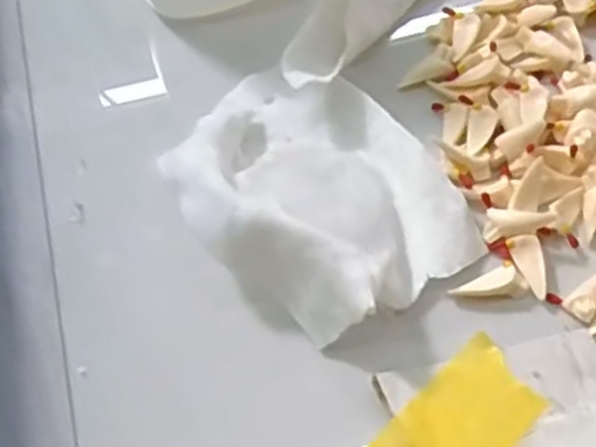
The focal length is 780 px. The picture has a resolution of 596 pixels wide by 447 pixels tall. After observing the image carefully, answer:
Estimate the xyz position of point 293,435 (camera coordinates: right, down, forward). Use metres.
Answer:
(-0.001, 0.042, 0.152)

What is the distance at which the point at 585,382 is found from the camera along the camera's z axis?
0.149 meters

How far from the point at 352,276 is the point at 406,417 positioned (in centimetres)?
2.9

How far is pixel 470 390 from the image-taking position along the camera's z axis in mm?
150

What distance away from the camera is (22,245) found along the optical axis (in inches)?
6.92

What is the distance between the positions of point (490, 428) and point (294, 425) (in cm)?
3.8

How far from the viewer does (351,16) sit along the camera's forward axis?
7.24 inches

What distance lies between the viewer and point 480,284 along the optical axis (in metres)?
0.161

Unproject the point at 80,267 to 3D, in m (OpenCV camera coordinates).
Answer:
(-0.047, 0.010, 0.173)

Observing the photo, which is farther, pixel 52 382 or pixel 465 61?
pixel 465 61

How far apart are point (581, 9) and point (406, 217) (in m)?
0.074

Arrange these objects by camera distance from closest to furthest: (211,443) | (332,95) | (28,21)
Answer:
(211,443) < (332,95) < (28,21)

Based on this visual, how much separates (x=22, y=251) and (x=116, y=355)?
33 millimetres

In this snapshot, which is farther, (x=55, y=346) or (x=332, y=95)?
(x=332, y=95)

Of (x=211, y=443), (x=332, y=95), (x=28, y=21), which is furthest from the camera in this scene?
(x=28, y=21)

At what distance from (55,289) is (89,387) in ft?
0.080

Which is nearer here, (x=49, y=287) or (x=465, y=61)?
(x=49, y=287)

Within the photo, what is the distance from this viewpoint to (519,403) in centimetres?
14.8

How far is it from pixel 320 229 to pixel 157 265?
0.131ft

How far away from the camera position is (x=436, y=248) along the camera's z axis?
164 mm

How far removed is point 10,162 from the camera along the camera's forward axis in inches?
7.38

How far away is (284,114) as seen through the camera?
188 mm

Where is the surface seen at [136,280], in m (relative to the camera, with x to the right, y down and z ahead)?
(-0.035, 0.012, 0.171)
